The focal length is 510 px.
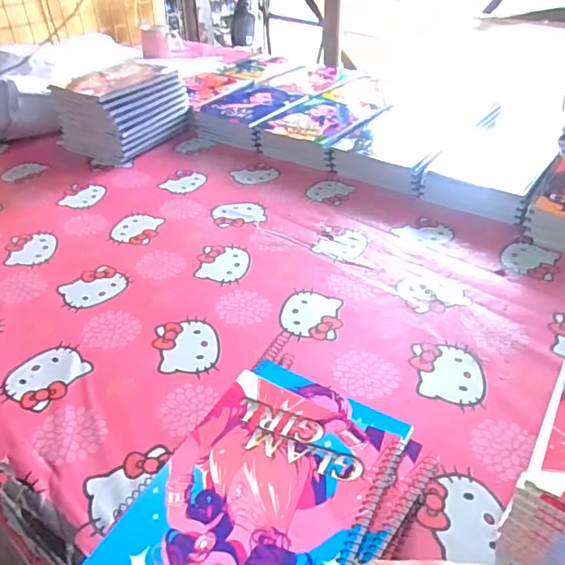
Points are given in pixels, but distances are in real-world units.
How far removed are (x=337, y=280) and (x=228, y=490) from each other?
1.112 ft

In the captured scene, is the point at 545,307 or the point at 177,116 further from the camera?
the point at 177,116

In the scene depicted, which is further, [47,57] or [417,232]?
[47,57]

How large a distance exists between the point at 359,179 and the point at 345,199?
0.07 meters

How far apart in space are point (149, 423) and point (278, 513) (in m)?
0.17

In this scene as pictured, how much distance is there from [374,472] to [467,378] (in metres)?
0.19

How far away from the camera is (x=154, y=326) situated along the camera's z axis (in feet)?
1.92

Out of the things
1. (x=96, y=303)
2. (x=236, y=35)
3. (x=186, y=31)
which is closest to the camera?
(x=96, y=303)

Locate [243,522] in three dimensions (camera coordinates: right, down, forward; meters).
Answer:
(-0.026, 0.165, 0.351)

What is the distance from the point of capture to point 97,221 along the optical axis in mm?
778

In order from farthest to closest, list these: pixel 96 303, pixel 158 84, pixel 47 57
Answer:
pixel 47 57 > pixel 158 84 > pixel 96 303

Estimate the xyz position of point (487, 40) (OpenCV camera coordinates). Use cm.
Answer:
(70.4, -82.9, 175.4)

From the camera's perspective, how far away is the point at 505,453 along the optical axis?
450 mm

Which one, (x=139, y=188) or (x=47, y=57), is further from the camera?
(x=47, y=57)

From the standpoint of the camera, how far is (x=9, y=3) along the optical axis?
1.42 m

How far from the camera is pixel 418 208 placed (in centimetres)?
79.6

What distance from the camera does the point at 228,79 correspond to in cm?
119.8

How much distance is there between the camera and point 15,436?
1.531 feet

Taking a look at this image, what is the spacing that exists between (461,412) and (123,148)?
2.427 feet

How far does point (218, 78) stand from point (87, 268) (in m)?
0.71

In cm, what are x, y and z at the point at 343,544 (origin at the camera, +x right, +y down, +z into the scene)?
(4.1, 17.3, 33.8)

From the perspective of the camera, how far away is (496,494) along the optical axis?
41.9 cm

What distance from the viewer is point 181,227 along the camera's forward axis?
764 millimetres
